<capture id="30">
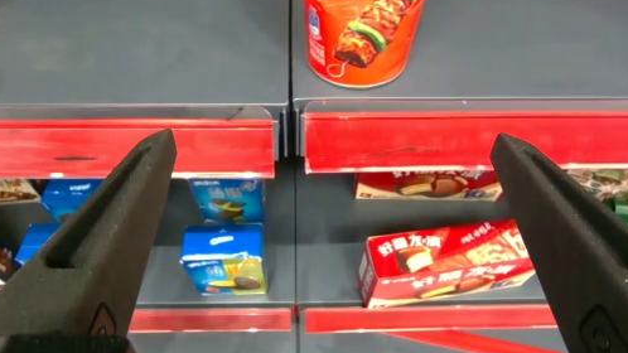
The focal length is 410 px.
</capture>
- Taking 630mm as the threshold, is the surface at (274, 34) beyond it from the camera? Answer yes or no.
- No
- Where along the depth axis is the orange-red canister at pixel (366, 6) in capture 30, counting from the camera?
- About 212mm
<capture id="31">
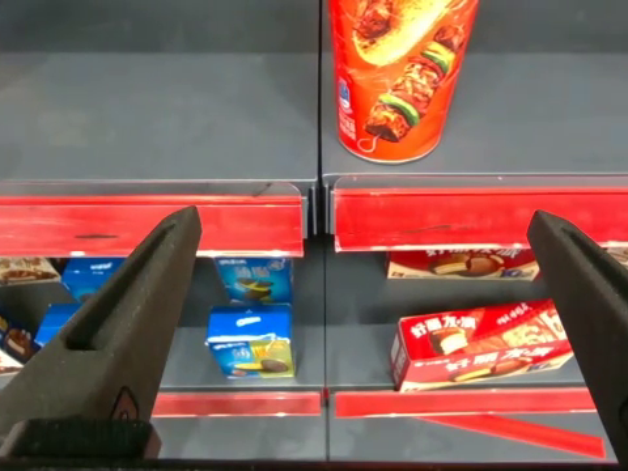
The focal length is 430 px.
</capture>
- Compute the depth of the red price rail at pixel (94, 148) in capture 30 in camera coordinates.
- About 252mm
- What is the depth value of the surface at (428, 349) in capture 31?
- About 479mm
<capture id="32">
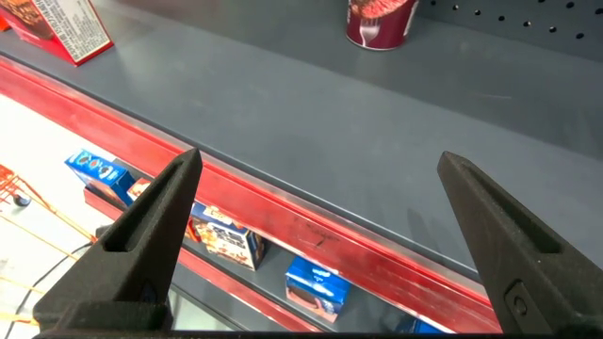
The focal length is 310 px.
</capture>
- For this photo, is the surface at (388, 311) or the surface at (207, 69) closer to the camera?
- The surface at (207, 69)
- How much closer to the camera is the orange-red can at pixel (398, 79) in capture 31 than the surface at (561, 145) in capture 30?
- 47mm
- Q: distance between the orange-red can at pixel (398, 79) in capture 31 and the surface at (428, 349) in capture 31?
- About 350mm
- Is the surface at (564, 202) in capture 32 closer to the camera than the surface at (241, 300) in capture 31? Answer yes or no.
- Yes
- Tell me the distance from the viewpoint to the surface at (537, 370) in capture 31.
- About 538mm
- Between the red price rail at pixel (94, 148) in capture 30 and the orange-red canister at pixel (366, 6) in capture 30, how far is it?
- About 184mm
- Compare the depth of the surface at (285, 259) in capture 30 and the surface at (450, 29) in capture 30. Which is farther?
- The surface at (285, 259) in capture 30
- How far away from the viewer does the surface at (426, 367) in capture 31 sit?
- About 487mm
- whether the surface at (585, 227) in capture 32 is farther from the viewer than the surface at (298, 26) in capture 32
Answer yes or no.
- No
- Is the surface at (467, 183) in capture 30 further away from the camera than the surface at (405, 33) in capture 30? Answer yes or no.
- Yes
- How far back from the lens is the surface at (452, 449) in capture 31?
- About 800mm
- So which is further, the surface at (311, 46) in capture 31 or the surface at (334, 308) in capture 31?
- The surface at (334, 308) in capture 31
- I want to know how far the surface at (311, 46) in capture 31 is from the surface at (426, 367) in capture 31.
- About 365mm
